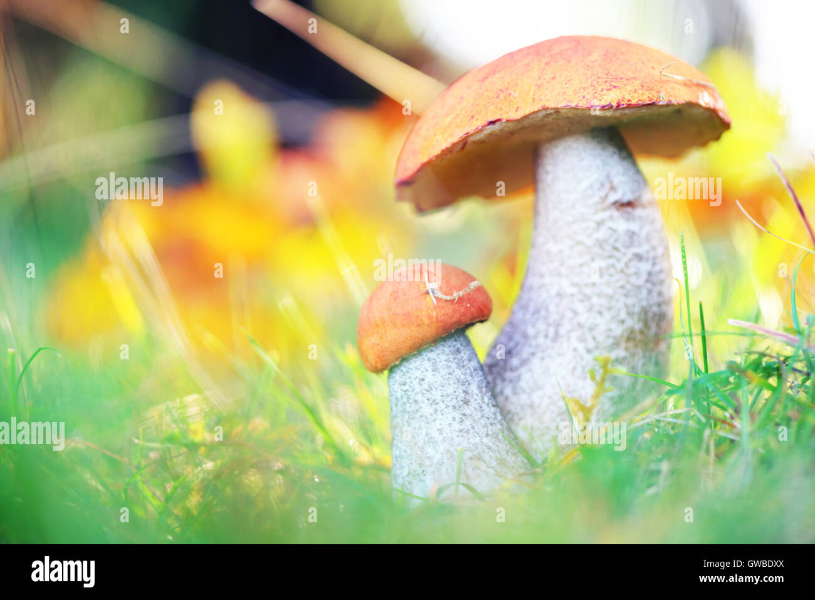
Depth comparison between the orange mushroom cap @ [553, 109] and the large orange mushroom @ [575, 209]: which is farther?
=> the large orange mushroom
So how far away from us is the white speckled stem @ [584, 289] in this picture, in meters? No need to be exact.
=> 0.18 meters
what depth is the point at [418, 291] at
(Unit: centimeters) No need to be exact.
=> 15 centimeters
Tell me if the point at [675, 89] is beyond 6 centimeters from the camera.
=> yes
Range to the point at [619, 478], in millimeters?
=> 121 millimeters
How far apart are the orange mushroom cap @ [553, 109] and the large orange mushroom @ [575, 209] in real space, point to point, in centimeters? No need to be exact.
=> 4 centimeters
